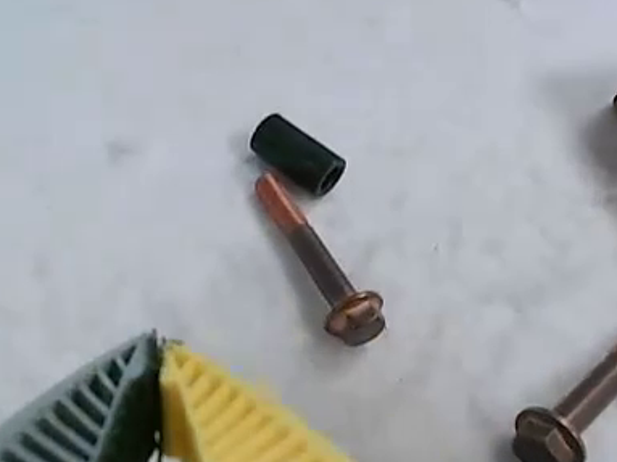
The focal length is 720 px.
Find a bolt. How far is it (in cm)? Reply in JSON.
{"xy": [321, 264], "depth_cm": 26.2}
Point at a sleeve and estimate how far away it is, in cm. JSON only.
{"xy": [300, 153], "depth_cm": 29.1}
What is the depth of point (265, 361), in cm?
24.7
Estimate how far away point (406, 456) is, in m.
0.23
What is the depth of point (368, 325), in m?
0.25
